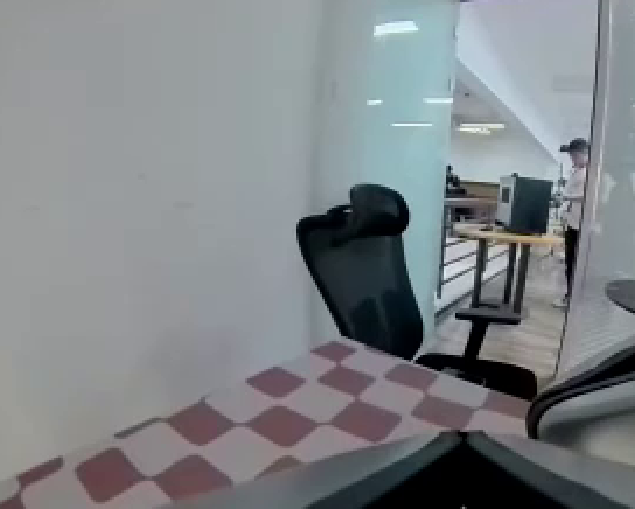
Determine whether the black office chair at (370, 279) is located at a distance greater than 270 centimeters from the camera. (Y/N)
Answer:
N
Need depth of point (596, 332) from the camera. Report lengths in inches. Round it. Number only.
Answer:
63
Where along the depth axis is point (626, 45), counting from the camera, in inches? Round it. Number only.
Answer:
48
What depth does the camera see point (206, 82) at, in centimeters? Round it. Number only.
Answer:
104
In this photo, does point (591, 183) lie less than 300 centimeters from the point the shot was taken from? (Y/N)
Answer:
Y
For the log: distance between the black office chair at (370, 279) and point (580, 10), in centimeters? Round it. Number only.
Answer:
201
